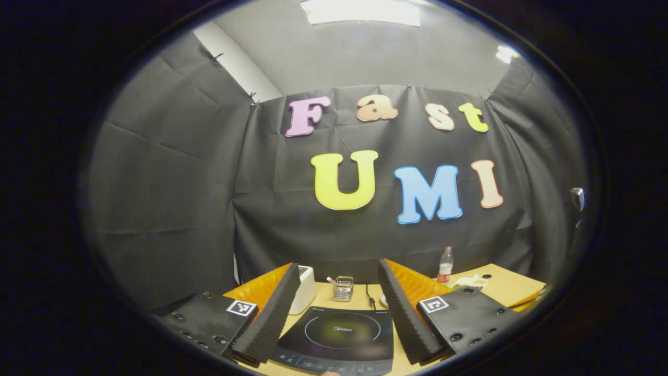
the point at [463, 179] distance from lens: 75.2 centimetres.
depth reading for the point at [420, 125]: 85.9 centimetres.
the point at [447, 207] distance to camera: 74.8 centimetres.
the point at [463, 179]–the point at [267, 147] distance: 123.3 centimetres.
depth reading for the point at [255, 80]: 154.8 centimetres.
Distance (the point at [447, 207], the point at [214, 183]): 132.1 centimetres.
the point at [420, 125] distance from the point at [296, 101]: 90.9 centimetres.
which nearer the point at [267, 147] vs the point at [214, 183]: The point at [214, 183].
